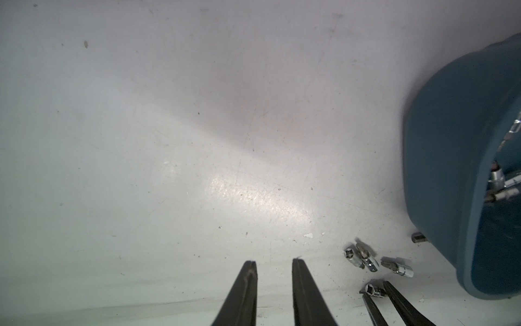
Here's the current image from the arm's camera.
How deep is the dark teal storage box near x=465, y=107 relative to the fingertips, in the gripper's pointing direction? (Unit: m) Tell me briefly. -> Approx. 0.041 meters.
Quick one: is the dark teal storage box leftward of the tool tip? -> No
